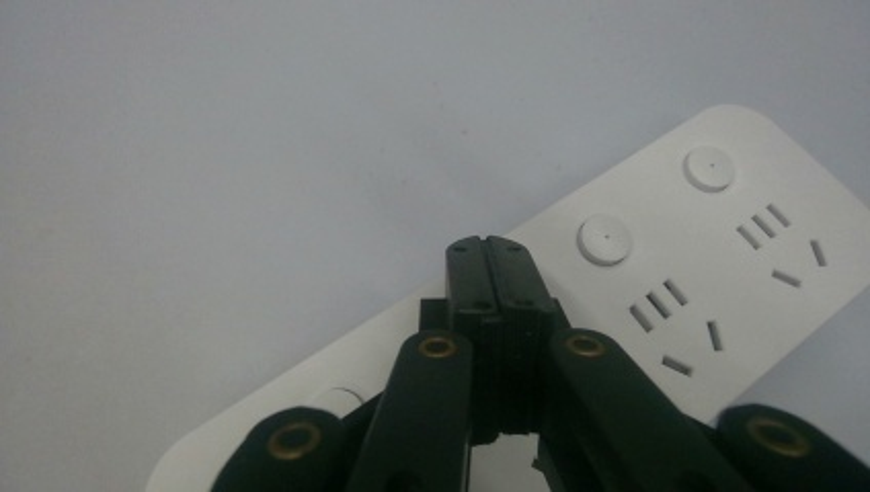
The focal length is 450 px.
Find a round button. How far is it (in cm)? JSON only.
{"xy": [602, 236], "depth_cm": 12.0}
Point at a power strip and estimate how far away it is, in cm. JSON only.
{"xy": [702, 253], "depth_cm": 12.2}
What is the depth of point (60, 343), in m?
0.14
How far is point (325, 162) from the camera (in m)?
0.16
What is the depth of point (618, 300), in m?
0.12
